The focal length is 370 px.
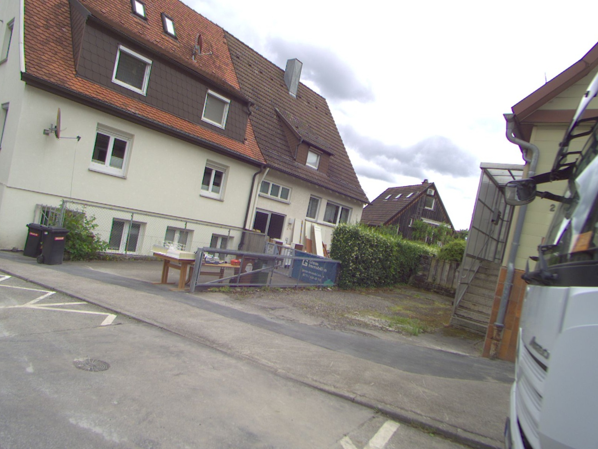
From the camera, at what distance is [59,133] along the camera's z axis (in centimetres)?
1082

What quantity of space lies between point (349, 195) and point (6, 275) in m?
17.3

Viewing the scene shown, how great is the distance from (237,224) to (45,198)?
7.46m

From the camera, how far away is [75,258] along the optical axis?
32.1ft

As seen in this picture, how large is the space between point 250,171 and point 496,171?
10.1 metres

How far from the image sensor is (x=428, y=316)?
404 inches

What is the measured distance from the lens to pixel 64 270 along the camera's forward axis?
338 inches

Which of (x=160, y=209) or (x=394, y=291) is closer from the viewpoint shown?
(x=160, y=209)

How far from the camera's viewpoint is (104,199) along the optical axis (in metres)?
12.2

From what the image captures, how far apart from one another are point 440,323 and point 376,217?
30.8 metres

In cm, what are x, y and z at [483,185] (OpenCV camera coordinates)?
(465, -94, 945)

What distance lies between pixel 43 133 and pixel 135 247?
601 cm

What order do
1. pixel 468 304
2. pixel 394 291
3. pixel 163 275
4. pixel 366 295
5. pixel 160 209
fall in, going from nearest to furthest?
pixel 163 275
pixel 468 304
pixel 366 295
pixel 160 209
pixel 394 291

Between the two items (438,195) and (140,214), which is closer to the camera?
(140,214)

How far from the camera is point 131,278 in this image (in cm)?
878

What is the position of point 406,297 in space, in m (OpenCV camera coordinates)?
(3.99, 2.63, 13.79)

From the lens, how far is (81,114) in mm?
11339

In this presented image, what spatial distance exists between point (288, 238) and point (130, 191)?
8.70 m

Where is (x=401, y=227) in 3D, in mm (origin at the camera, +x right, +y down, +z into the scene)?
(10278, 307, 37317)

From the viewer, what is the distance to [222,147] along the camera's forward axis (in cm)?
1489

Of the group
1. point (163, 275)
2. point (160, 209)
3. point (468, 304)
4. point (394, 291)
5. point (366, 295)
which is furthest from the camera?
point (394, 291)

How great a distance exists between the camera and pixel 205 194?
1536 centimetres

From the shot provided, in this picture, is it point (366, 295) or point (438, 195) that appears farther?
point (438, 195)
